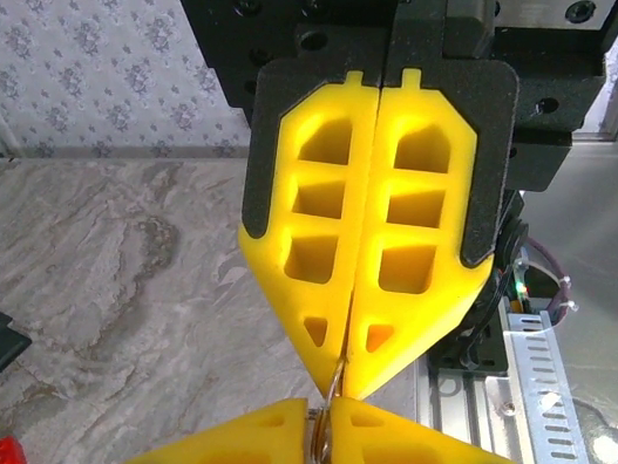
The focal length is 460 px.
Q: Distance from the point at x=343, y=215 to the point at x=603, y=99 (meters)? Round it.
A: 0.70m
Q: What is the distance between the camera and the point at x=583, y=79 (meters)? Round it.
A: 0.11m
Q: Depth comparison between the point at x=603, y=99 and the point at x=191, y=370: which is farther?
A: the point at x=603, y=99
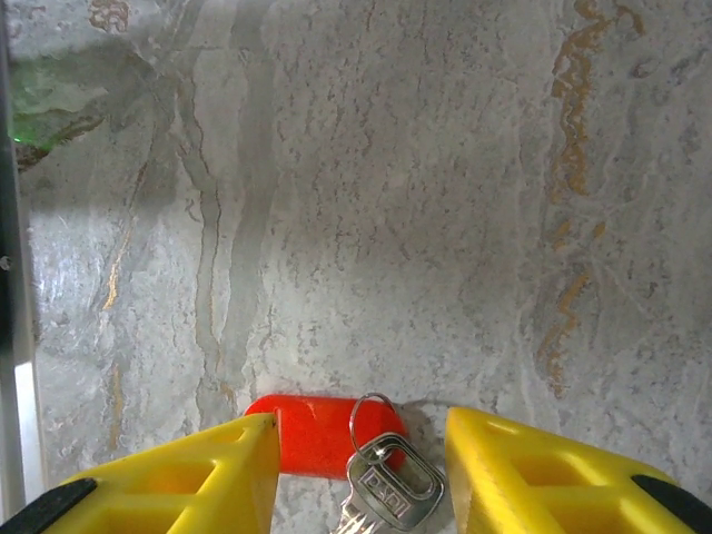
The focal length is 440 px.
Q: Distance from the silvery key at pixel x=389, y=490 to the point at x=674, y=229 (meters)? Round it.
A: 0.10m
Q: What is the distance between the camera and the silvery key at pixel x=389, y=490 (meters)? Round it.
A: 0.12m
Q: Depth comparison between the point at x=674, y=229 and the point at x=53, y=473: which is farther?
A: the point at x=53, y=473
